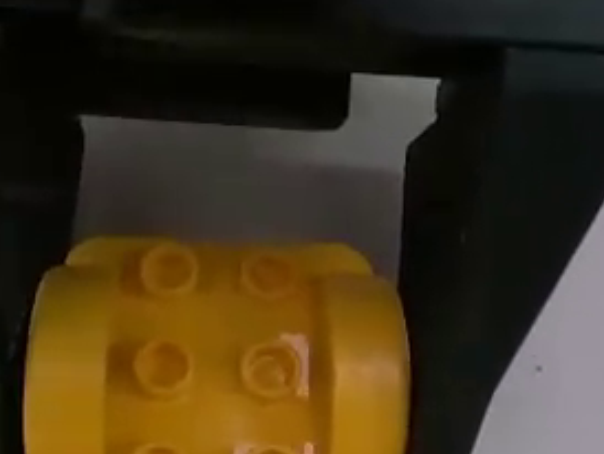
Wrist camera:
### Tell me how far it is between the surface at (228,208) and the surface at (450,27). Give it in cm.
My estimate is 8.0 centimeters.

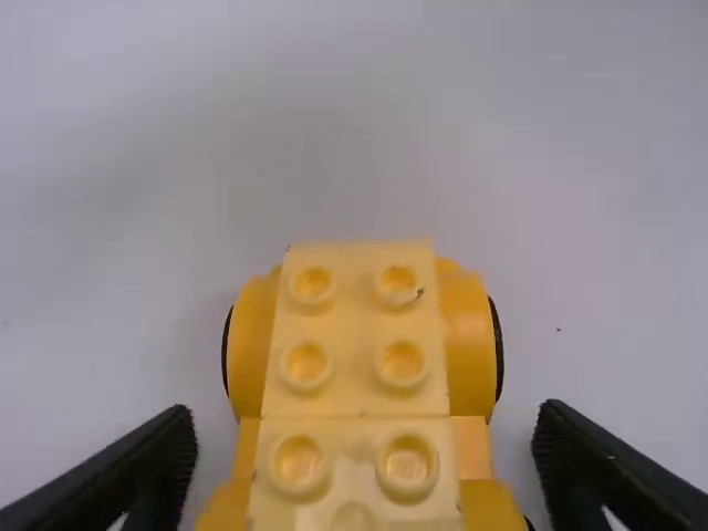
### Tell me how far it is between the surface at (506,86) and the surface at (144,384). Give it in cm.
My estimate is 18.5 centimeters.

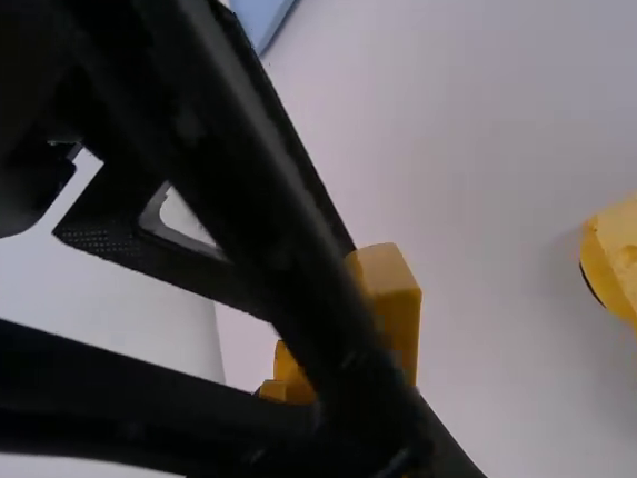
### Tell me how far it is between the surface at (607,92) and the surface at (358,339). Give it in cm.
My estimate is 19.3 centimeters.

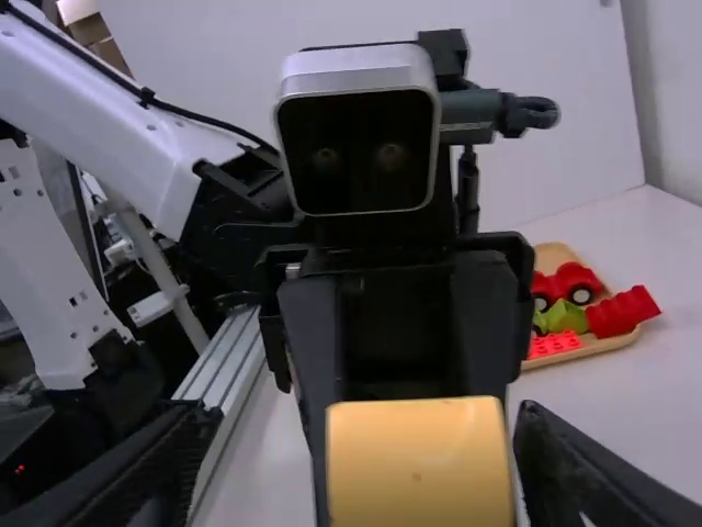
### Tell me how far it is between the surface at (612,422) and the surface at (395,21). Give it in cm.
My estimate is 59.1 centimeters.

